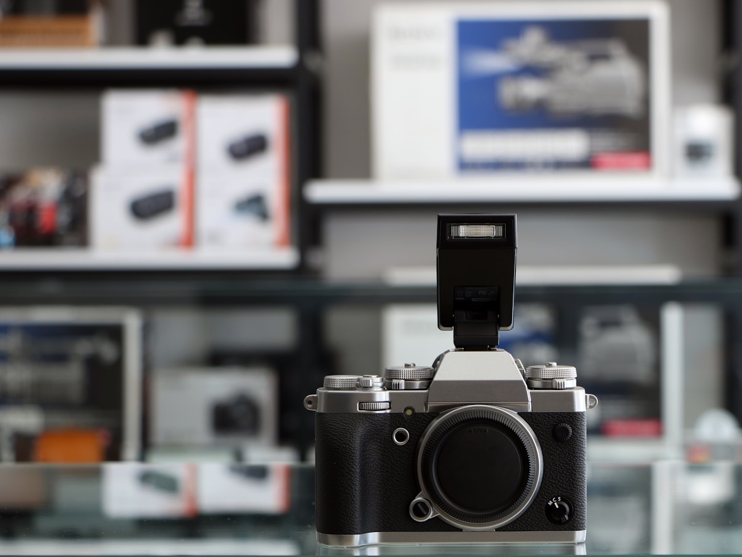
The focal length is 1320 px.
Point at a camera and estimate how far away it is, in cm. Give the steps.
Pixel: (457, 424)
Edge pixels: (413, 541), (516, 218)
Size in the image = sqrt((516 - 413)**2 + (541 - 218)**2) = 339 px
Physical size ~ 16.3 cm
Depth = focal length * physical size / size in the image = 1320 * 16.3 / 339 = 63.5 cm
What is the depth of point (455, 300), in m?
0.640
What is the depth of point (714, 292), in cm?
91.4
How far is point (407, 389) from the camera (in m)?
0.637
